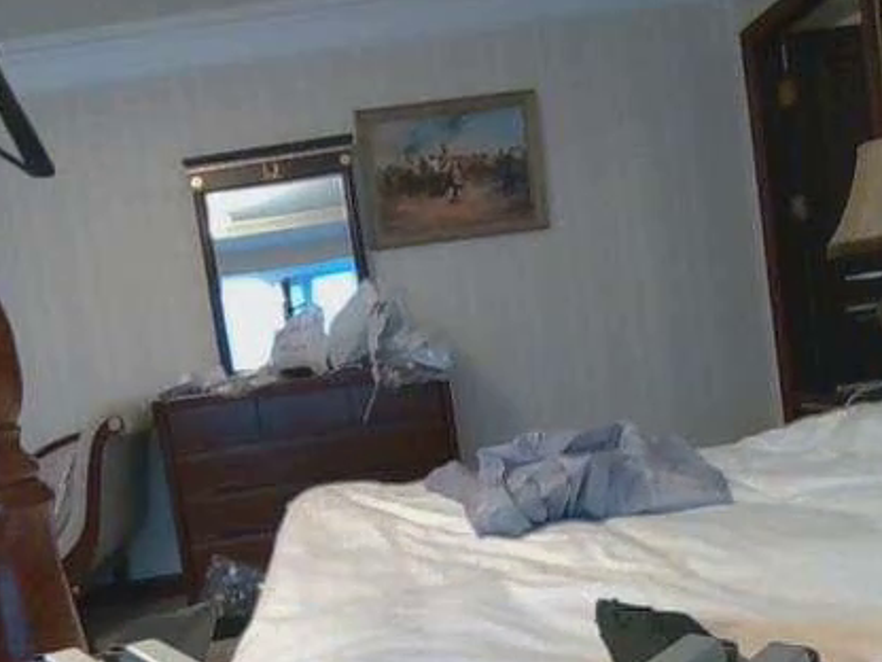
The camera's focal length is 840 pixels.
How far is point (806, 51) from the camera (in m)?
3.55
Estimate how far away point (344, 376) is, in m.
3.29
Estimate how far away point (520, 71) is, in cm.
373.4
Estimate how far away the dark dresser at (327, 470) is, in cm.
329.3
